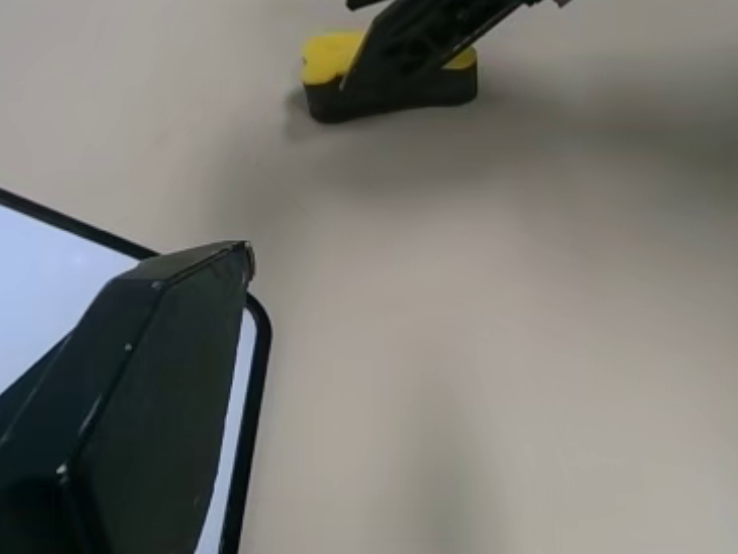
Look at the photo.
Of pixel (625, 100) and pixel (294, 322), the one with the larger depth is pixel (625, 100).
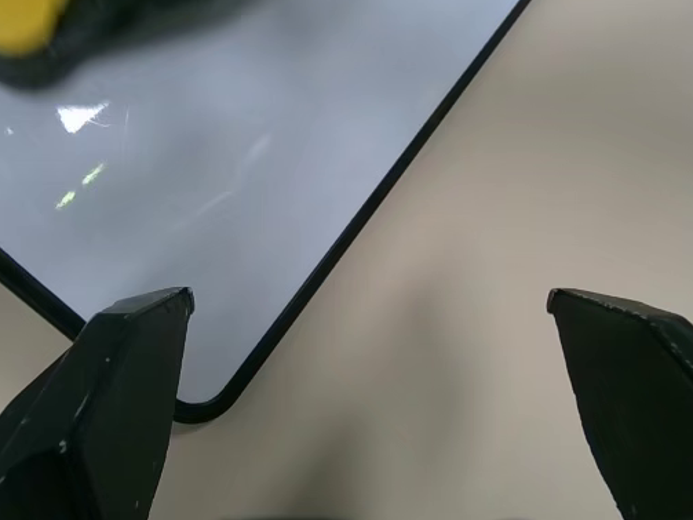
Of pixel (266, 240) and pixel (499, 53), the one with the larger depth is pixel (499, 53).
